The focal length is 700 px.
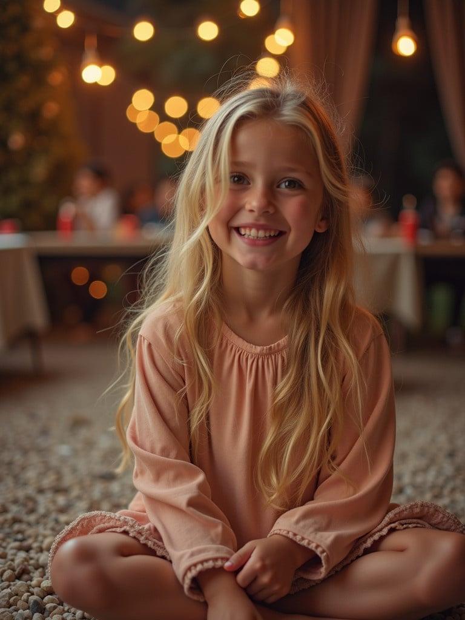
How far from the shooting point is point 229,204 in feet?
4.04

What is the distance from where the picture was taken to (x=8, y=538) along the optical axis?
1.70 meters

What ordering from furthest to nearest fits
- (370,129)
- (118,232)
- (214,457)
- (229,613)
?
(370,129) > (118,232) > (214,457) > (229,613)

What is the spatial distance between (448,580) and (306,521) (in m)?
0.24

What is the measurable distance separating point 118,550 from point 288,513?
283 mm

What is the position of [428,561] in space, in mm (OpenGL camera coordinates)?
(309, -396, -1106)

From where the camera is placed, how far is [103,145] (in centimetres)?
815

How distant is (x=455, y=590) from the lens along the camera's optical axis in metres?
1.10

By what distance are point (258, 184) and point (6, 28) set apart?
16.1ft

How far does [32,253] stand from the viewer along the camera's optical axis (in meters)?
4.23

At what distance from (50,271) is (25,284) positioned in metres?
2.37

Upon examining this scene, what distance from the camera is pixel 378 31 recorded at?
6.56 metres

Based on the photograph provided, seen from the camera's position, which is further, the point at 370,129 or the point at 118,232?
the point at 370,129

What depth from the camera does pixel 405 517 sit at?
123 centimetres

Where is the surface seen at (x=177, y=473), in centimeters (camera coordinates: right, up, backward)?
(-9, -27, -116)

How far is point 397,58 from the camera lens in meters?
7.16

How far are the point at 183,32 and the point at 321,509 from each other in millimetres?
7325

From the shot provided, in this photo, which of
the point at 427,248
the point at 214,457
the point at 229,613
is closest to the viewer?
the point at 229,613

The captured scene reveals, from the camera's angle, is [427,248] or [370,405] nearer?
[370,405]

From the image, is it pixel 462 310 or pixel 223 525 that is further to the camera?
pixel 462 310

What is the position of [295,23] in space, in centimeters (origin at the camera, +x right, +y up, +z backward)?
(50, 228, -561)

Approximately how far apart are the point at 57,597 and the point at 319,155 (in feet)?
3.21

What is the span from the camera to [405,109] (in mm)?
7469
